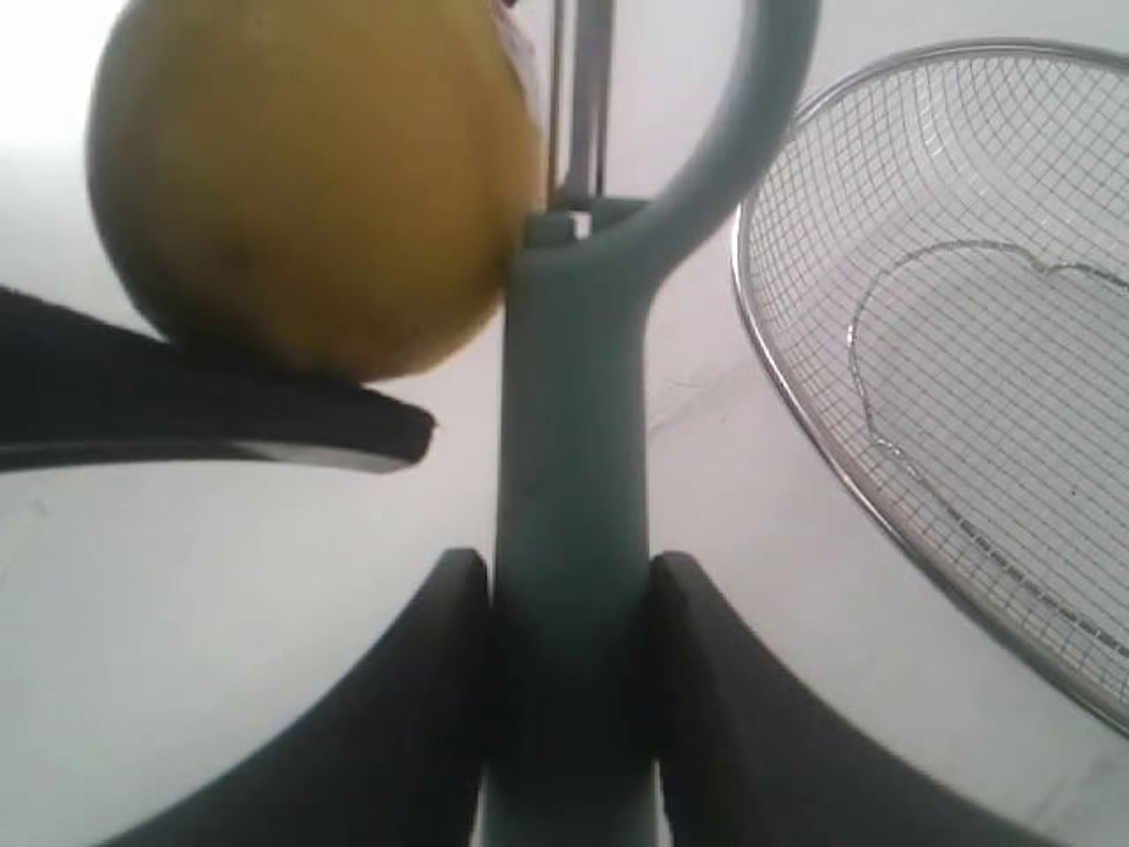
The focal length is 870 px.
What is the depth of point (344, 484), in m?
0.333
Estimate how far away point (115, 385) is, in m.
0.083
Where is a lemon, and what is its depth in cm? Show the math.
Pixel: (314, 168)
Opposite edges: (89, 190), (538, 190)
Size in the image = 538 − 89 = 449 px
Physical size ≈ 5.2 cm
Distance from the camera = focal length × physical size / size in the image = 870 × 5.2 / 449 = 10.1 cm
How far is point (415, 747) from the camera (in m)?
0.073
